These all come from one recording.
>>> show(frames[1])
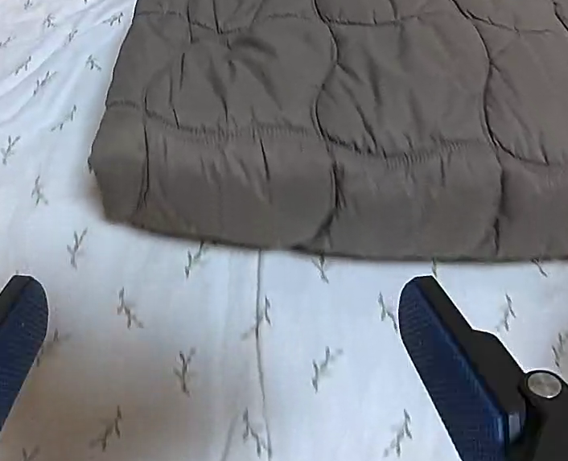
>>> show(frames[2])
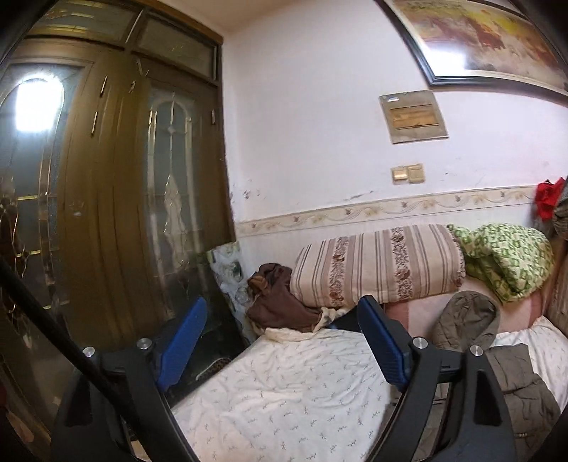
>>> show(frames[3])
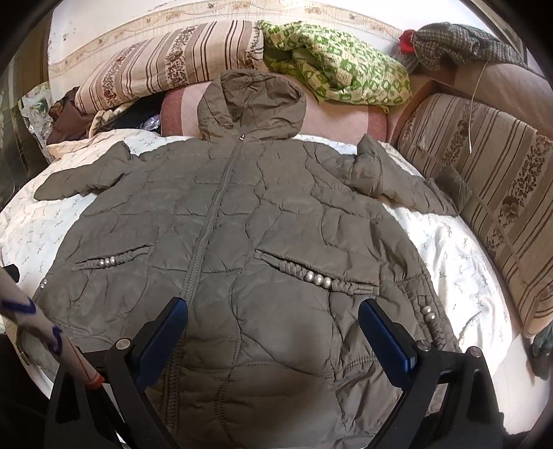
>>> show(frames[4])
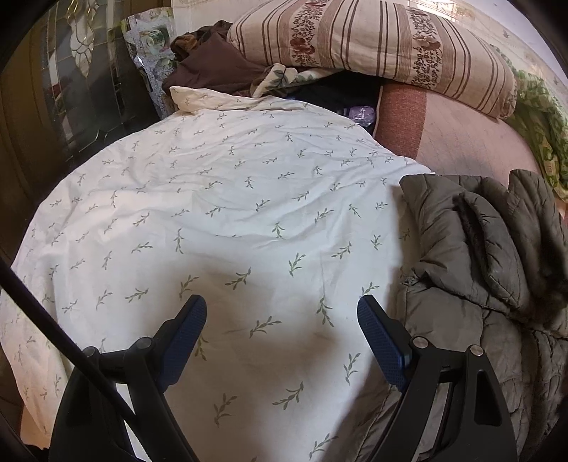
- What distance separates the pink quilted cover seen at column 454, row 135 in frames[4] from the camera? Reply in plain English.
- Relative to the camera, the pink quilted cover seen at column 454, row 135 in frames[4] sits at a depth of 33.8cm.
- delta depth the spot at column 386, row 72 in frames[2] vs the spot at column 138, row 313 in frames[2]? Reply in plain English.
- How much farther the spot at column 386, row 72 in frames[2] is than the spot at column 138, row 313 in frames[2] from the camera: 13.2cm.
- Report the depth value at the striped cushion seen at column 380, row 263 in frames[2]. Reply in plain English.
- The estimated depth of the striped cushion seen at column 380, row 263 in frames[2] from the camera is 83.0cm.
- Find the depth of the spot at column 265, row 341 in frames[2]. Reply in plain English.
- The camera sees the spot at column 265, row 341 in frames[2] at a depth of 87.5cm.
